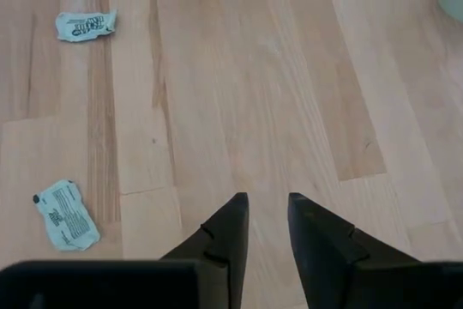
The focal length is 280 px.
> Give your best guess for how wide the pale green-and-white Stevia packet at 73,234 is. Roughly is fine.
3cm.
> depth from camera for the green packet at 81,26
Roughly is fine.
26cm.
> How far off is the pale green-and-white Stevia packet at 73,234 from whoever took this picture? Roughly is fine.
21cm.
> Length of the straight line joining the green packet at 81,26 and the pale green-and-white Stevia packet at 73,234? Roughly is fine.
19cm.
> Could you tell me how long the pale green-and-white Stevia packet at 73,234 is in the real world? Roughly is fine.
6cm.
